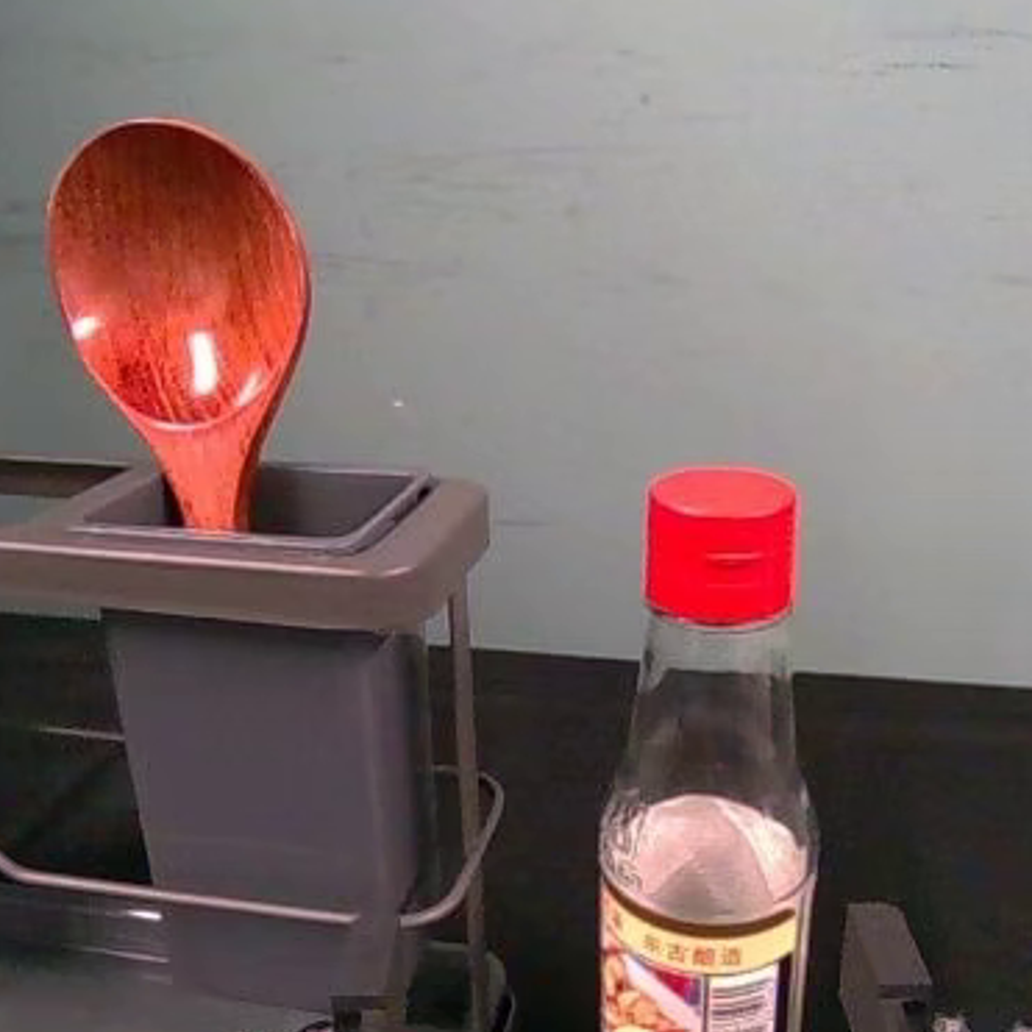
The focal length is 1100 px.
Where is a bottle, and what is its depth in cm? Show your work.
Pixel: (707, 824)
Opposite edges: (605, 816), (813, 816)
Size in the image = 813 − 605 = 208 px
Actual size ≈ 4.3 cm
Distance = focal length × actual size ÷ size in the image = 1100 × 4.3 ÷ 208 = 22.7 cm
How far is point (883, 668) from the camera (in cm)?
82.4
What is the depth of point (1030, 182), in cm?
68.6
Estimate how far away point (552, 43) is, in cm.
70.4
